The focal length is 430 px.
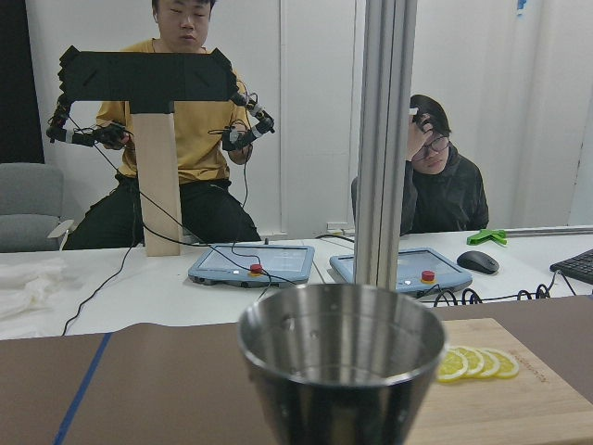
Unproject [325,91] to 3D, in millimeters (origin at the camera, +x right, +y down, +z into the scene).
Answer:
(163, -762, 2456)

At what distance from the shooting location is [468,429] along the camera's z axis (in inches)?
16.65

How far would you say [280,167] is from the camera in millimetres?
2521

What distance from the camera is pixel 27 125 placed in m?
2.137

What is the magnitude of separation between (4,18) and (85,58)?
1367mm

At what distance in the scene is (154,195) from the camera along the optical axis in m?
1.176

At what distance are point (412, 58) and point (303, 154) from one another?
197.2 centimetres

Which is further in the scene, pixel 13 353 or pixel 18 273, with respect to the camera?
pixel 18 273

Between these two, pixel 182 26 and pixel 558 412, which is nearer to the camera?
pixel 558 412

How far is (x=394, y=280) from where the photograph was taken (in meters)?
0.653

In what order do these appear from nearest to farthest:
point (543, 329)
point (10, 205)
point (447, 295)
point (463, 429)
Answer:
1. point (463, 429)
2. point (543, 329)
3. point (447, 295)
4. point (10, 205)

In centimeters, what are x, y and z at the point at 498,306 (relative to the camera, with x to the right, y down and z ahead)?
(33.5, 13.5, 71.5)

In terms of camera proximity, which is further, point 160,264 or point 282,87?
point 282,87

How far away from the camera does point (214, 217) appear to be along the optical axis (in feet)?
4.866

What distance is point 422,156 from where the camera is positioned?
1434 mm

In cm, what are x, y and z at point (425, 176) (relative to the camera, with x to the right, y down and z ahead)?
(45.1, -16.9, 151.0)

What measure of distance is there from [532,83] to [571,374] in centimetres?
236.1

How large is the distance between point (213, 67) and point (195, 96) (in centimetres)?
8.9

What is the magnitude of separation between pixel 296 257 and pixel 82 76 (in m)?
0.705

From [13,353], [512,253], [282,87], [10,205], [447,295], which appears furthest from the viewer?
[282,87]

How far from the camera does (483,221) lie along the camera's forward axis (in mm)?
1661

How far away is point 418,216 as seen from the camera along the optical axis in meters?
1.551

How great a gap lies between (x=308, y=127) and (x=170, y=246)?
1481mm
